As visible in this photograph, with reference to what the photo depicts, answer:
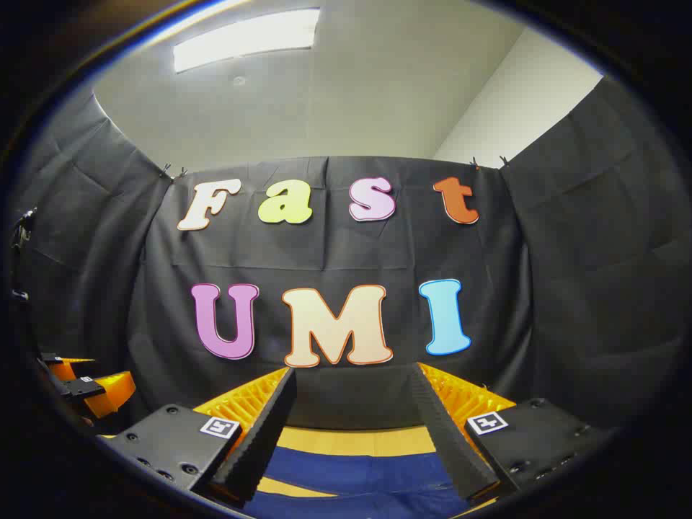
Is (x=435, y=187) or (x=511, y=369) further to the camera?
(x=435, y=187)

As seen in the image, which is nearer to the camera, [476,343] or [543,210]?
[476,343]

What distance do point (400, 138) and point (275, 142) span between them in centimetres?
137.4

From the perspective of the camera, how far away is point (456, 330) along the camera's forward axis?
27.02 inches

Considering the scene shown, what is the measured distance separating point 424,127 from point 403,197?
1787 mm

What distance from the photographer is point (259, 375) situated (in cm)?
64.3

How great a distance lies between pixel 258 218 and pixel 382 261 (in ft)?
1.762

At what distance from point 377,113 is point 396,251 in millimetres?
1926

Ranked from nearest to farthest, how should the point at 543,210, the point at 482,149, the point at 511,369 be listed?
the point at 511,369, the point at 543,210, the point at 482,149

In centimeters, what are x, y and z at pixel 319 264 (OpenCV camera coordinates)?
(-9.3, 1.9, 81.1)

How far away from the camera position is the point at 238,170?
1.021 meters

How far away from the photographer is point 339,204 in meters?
0.929

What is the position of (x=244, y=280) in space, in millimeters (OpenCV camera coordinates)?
(-367, 82, 773)

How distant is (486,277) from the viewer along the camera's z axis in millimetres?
769

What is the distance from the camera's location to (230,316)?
712 millimetres

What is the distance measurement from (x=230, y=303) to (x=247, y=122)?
2142 millimetres

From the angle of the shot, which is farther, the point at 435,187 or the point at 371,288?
the point at 435,187

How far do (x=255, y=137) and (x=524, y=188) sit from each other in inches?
96.90

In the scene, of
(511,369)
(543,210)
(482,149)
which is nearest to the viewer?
(511,369)

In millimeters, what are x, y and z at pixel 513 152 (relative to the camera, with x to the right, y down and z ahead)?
(1091, -818, 1059)

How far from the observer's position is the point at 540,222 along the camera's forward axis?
769mm

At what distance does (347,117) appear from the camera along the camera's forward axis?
6.258 feet

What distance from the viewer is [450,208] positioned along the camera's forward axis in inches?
36.28
